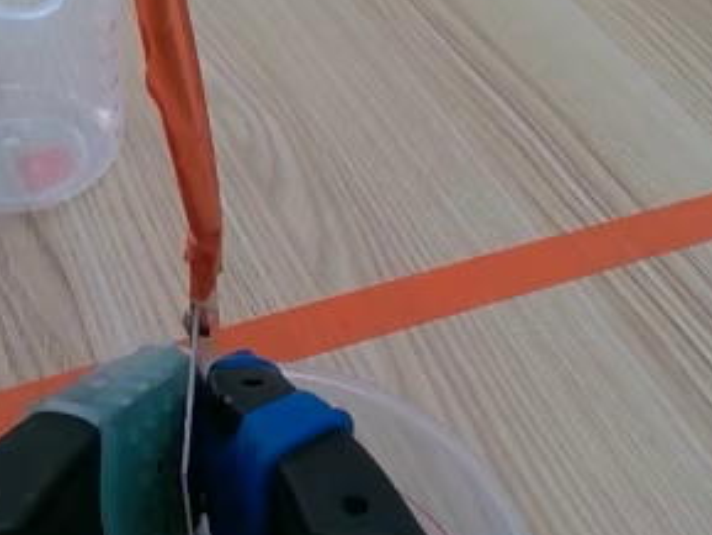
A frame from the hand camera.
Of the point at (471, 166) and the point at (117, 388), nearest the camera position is the point at (117, 388).
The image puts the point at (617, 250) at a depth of 33.5 centimetres.
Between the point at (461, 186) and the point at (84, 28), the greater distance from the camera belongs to the point at (461, 186).
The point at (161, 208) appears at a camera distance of 33.3 centimetres.
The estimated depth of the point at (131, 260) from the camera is 31.5 centimetres.
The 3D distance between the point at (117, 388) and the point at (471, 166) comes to 26.5 centimetres.
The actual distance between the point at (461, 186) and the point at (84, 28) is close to 14.2 centimetres.
